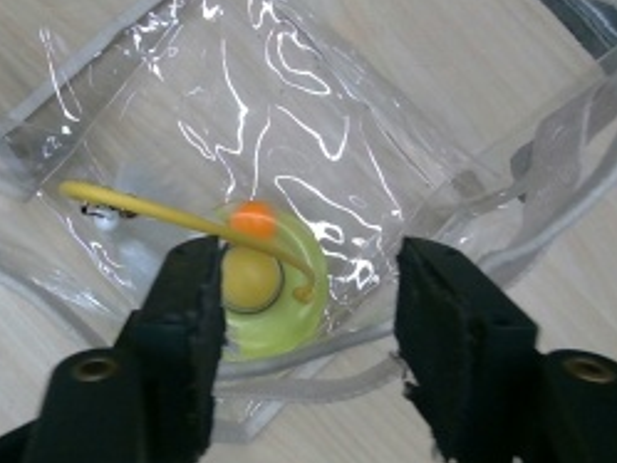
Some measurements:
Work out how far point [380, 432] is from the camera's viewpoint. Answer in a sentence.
It's 33.0cm away.

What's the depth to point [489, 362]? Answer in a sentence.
It's 7.5cm away.

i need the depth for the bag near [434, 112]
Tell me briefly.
Estimated at 36.5cm.

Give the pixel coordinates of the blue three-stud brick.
This photo doesn't show any blue three-stud brick.

